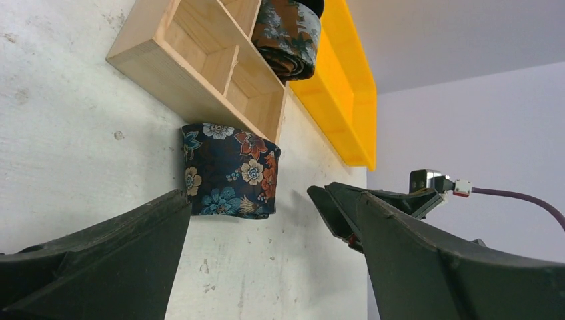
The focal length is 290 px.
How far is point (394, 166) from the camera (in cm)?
87.2
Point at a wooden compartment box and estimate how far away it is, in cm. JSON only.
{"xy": [198, 89], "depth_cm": 22.0}
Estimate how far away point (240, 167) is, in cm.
24.0
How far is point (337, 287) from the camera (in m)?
0.574
